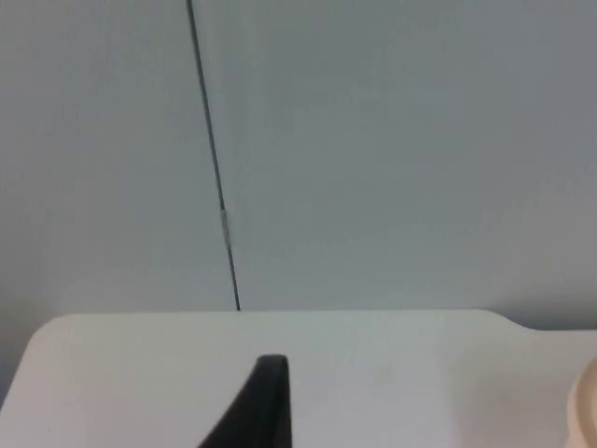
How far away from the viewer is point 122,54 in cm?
41.6

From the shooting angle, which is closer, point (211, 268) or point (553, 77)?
point (553, 77)

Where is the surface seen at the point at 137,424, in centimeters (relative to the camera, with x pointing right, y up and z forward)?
(-15.2, -17.5, 53.3)

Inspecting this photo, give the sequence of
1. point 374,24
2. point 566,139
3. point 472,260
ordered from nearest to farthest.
point 374,24, point 566,139, point 472,260

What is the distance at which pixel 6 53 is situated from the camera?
41.3 centimetres

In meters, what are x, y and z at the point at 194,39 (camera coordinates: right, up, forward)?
(-0.076, 0.138, 0.408)

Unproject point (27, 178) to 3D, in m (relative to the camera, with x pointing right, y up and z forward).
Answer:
(-0.236, 0.048, 0.497)

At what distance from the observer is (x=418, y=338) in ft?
1.984

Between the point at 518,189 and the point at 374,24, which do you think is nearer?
the point at 374,24

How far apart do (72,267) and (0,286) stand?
0.086m

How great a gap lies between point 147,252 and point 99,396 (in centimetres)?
14.5

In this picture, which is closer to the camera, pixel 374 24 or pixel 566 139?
pixel 374 24

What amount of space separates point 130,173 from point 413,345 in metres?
0.330

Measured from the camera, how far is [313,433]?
52.4cm

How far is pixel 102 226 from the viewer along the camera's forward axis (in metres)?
0.538

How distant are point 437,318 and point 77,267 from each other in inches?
14.98

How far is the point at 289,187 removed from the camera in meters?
0.506

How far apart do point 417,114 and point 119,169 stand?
25.3 centimetres

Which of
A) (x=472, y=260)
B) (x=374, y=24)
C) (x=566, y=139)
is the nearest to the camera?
(x=374, y=24)

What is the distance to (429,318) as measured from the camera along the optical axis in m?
0.625

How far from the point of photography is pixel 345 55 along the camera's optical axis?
1.373ft

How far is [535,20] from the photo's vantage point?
1.325ft

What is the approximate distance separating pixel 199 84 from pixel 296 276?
23.3 cm
